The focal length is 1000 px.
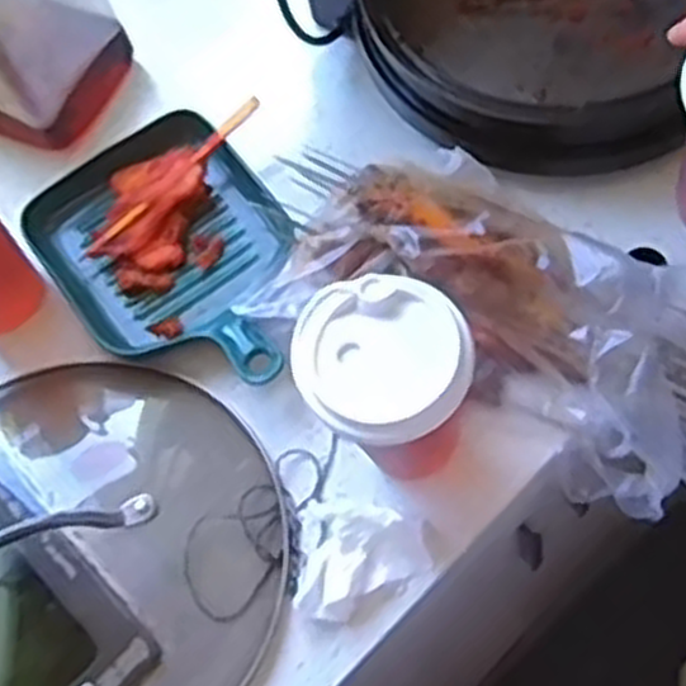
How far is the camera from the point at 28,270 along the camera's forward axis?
27.47 inches

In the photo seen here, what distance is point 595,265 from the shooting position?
0.589m

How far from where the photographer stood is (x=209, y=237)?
704 mm

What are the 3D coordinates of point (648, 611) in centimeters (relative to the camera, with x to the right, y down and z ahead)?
(41.3, 36.4, 132.4)

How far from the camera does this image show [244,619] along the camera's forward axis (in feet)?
2.014

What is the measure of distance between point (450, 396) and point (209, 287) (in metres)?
0.244

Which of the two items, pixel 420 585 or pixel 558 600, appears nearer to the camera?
pixel 420 585

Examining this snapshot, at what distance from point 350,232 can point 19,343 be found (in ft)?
0.794

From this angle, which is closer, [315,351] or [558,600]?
[315,351]

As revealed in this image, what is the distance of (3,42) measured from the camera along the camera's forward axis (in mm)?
674

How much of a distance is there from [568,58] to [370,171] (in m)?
0.161

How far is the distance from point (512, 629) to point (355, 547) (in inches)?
31.10

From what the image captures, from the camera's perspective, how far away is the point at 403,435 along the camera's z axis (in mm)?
502

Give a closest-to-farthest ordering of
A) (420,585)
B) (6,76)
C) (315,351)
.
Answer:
(315,351)
(420,585)
(6,76)

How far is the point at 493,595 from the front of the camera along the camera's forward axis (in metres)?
1.319

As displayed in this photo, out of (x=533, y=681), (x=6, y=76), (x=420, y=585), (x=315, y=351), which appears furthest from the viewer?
(x=533, y=681)

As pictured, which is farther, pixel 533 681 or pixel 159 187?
pixel 533 681

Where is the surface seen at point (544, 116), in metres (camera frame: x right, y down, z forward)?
(0.131, -0.148, 0.634)

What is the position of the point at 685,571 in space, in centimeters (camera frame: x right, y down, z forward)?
(46.6, 31.2, 132.8)

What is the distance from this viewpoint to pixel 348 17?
2.487 ft

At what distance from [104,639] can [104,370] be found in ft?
0.558

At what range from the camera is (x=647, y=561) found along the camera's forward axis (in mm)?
1337

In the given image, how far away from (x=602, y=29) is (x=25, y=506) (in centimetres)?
49.5
